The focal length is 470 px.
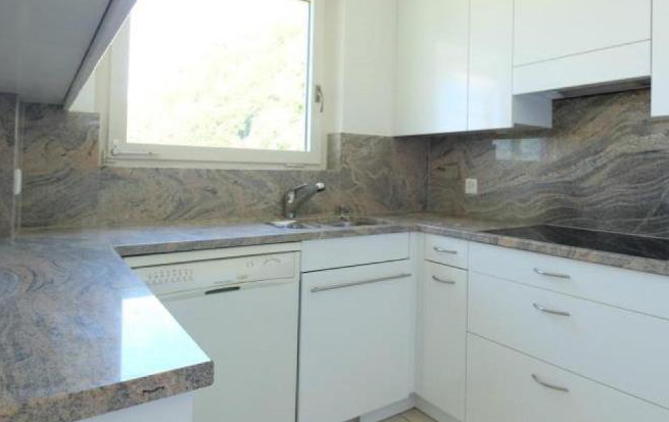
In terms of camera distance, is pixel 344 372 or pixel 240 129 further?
pixel 240 129

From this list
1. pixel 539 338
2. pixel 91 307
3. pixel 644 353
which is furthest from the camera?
pixel 539 338

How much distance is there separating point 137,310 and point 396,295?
1.50 meters

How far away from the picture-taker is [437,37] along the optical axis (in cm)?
251

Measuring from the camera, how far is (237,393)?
75.3 inches

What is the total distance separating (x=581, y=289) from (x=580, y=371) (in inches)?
11.2

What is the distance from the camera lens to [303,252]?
199 centimetres

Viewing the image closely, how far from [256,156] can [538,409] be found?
5.82ft

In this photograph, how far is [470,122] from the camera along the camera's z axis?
2320mm

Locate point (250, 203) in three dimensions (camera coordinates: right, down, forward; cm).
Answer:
(-41, -5, 251)

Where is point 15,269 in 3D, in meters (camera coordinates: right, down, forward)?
(-0.76, 0.13, 1.30)

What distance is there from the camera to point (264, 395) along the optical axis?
6.45ft

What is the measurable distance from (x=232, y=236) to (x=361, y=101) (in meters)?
1.28

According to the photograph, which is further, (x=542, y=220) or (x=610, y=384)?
(x=542, y=220)

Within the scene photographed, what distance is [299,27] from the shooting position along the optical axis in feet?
8.86

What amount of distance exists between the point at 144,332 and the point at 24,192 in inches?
63.2

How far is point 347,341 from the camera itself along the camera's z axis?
2131 millimetres

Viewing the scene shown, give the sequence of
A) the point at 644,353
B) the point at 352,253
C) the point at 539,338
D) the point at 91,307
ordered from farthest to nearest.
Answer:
the point at 352,253 > the point at 539,338 > the point at 644,353 > the point at 91,307

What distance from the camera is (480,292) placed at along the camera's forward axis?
1940 millimetres

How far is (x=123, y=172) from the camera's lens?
2.25 metres

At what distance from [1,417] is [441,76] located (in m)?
2.35

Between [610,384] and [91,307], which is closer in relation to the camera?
[91,307]

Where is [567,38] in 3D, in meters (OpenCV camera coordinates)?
(0.99, -0.74, 1.81)
